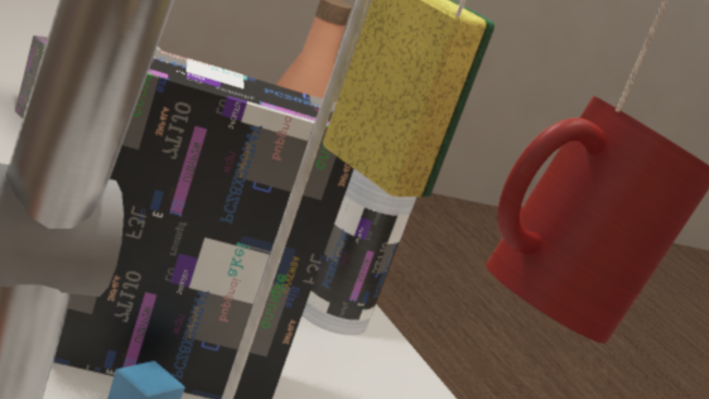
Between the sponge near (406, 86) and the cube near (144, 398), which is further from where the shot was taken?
cube
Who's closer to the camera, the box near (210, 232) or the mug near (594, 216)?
mug
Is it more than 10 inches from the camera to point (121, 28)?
yes
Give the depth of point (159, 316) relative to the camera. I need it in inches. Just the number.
32.2
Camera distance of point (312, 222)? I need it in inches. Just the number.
31.6
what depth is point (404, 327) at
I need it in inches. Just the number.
114.8
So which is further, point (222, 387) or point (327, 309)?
point (327, 309)
